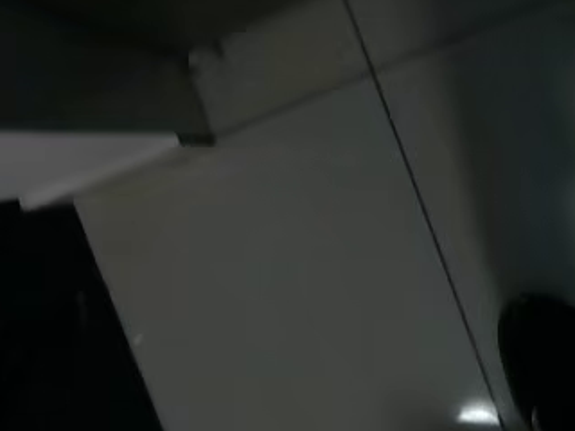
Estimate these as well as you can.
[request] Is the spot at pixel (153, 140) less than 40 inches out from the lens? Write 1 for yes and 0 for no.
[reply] 1
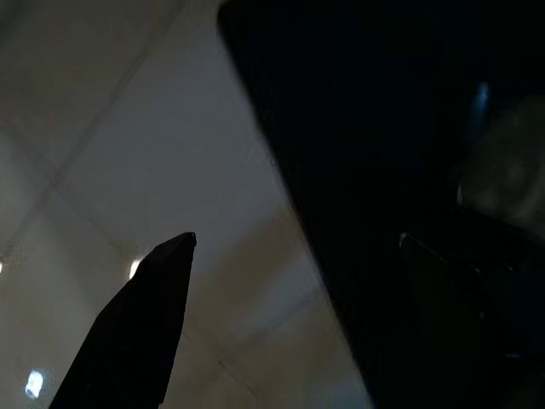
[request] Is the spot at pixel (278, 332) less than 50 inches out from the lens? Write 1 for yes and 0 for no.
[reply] 1
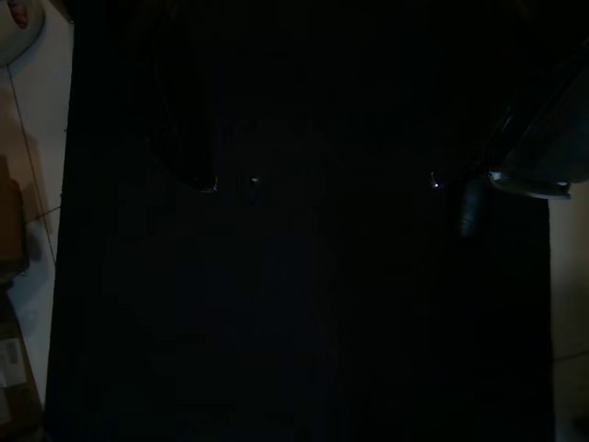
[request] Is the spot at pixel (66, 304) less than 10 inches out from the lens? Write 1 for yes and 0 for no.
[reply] 0
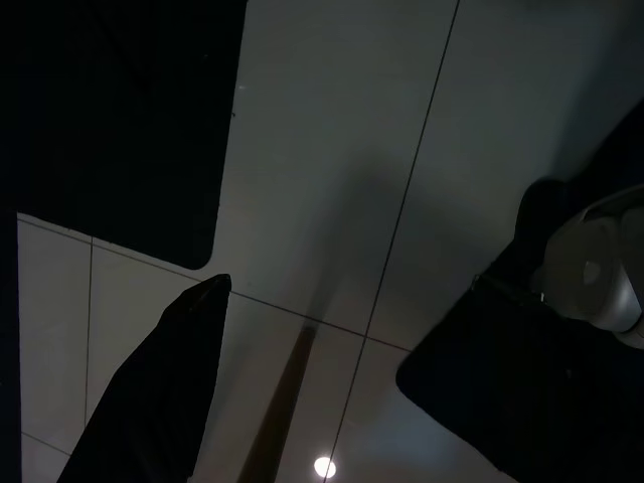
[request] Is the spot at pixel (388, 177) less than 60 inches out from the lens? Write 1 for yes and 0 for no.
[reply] 1
